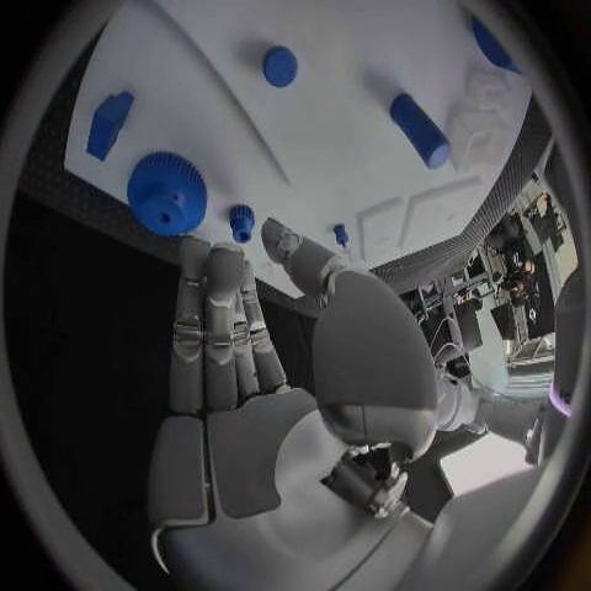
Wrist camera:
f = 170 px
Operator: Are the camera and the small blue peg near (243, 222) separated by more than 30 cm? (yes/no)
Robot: no
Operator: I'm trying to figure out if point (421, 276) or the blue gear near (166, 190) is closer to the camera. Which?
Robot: the blue gear near (166, 190)
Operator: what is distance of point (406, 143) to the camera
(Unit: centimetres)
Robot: 9 cm
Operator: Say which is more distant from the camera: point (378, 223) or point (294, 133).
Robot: point (378, 223)
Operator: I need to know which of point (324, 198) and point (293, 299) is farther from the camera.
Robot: point (293, 299)
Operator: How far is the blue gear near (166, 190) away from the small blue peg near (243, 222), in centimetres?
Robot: 6 cm
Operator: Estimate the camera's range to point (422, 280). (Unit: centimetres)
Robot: 49 cm
